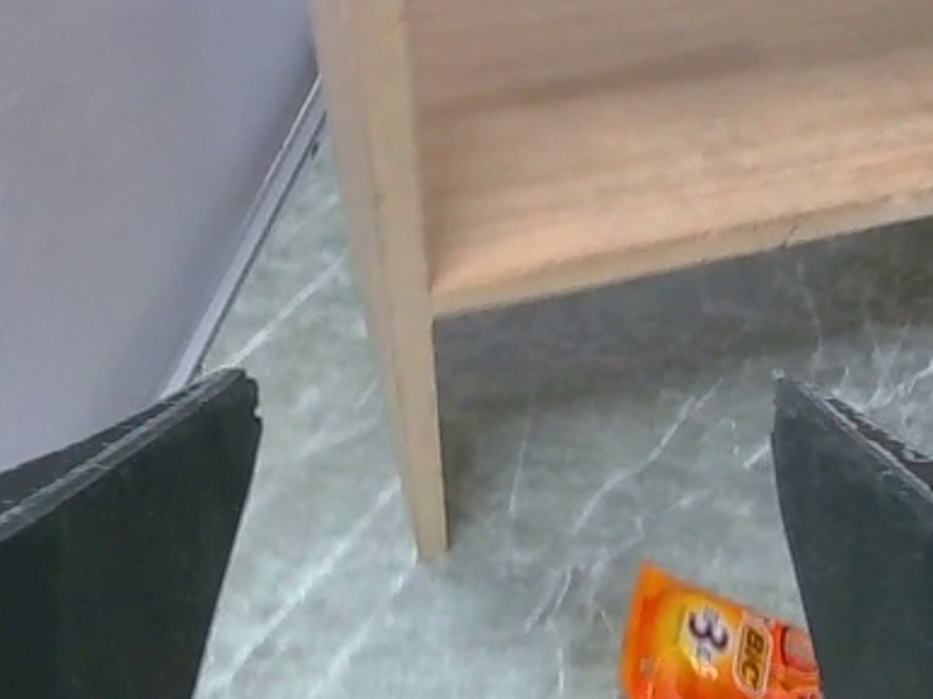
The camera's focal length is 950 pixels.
**Need to know: does aligning with the orange pack at pixel (702, 651) require a leftward move of the jaws? (Y/N)**
N

**How much approach distance remains between the fingertips and the orange pack at pixel (702, 651)?**
6.1 cm

